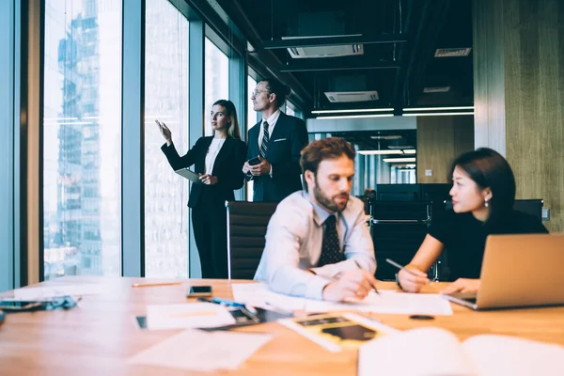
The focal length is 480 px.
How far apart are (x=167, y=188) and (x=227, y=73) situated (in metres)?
2.18

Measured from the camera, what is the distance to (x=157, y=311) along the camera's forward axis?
133cm

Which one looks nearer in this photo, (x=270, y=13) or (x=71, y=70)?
(x=71, y=70)

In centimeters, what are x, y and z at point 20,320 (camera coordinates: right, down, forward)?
(-68, 34, 125)

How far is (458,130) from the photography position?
1091 cm

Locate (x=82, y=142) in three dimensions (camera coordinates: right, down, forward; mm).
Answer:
(-1318, -301, 3188)

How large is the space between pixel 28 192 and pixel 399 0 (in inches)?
188

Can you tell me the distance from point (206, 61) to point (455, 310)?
4570 millimetres

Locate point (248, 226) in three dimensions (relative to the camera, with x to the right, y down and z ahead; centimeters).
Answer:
(-16, 18, 228)

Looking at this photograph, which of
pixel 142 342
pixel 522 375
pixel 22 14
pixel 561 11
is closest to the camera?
pixel 522 375

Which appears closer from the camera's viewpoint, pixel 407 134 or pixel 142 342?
pixel 142 342

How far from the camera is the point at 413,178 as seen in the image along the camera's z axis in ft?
99.5

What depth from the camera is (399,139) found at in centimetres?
1587

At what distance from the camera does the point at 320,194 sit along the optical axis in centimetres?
195

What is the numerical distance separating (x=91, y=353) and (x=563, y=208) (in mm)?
3809

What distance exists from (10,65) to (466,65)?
7883mm

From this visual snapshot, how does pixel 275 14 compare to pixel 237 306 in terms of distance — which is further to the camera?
pixel 275 14

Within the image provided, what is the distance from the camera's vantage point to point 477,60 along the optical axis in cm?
491

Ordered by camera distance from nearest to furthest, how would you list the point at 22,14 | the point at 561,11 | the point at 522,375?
1. the point at 522,375
2. the point at 22,14
3. the point at 561,11

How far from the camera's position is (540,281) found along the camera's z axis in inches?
51.7

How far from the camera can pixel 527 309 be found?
134 centimetres

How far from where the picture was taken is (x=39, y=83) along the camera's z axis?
259cm

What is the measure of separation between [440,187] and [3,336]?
20.5 feet
